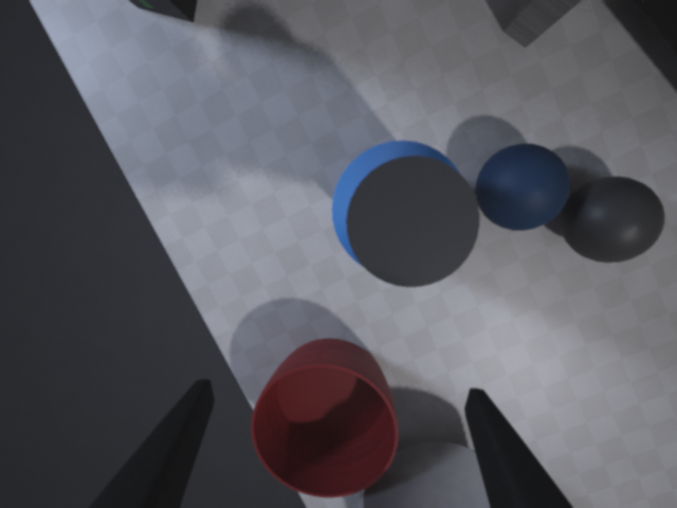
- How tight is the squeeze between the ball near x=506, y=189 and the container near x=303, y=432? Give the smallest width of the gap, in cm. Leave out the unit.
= 9.3
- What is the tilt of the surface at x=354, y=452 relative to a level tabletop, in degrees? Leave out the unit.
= 83
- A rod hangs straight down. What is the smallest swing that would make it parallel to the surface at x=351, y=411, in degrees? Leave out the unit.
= 90
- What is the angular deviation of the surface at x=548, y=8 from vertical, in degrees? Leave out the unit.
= 0
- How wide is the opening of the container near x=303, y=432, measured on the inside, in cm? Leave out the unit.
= 6.9
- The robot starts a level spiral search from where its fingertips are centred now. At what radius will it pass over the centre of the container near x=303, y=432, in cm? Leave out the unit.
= 6.5
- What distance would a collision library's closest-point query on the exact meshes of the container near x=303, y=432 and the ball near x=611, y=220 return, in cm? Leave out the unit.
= 11.1
